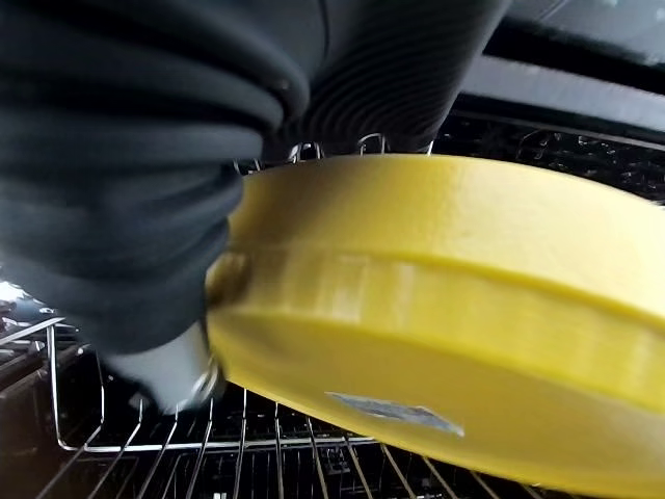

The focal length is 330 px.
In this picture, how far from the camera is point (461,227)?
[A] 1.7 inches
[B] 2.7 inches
B
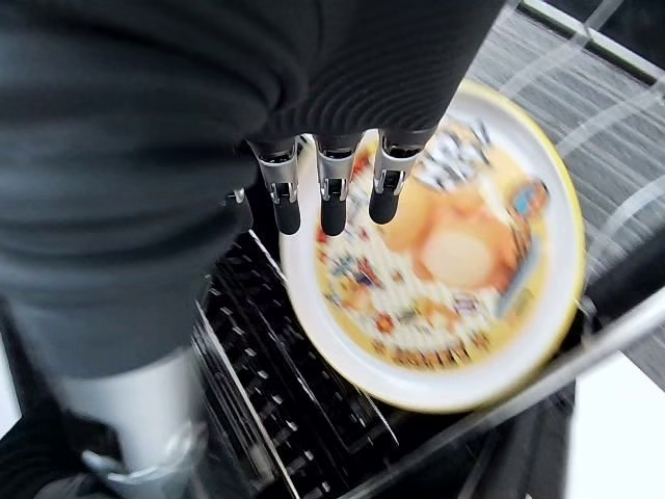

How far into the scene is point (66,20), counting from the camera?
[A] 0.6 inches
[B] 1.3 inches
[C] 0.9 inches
B
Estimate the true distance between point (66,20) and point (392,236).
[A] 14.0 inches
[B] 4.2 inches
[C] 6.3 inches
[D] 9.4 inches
D
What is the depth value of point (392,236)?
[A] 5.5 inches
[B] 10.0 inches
B
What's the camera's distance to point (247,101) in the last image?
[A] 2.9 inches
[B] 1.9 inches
B
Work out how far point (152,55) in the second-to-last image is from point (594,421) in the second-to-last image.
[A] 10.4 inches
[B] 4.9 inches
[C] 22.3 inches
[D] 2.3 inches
B
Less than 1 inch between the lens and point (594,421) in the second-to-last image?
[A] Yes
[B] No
B
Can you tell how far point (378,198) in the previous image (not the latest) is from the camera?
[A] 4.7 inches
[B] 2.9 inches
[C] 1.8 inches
B
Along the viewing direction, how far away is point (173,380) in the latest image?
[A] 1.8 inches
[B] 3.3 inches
B
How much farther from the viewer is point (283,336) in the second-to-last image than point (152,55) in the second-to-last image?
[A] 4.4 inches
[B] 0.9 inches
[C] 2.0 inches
C
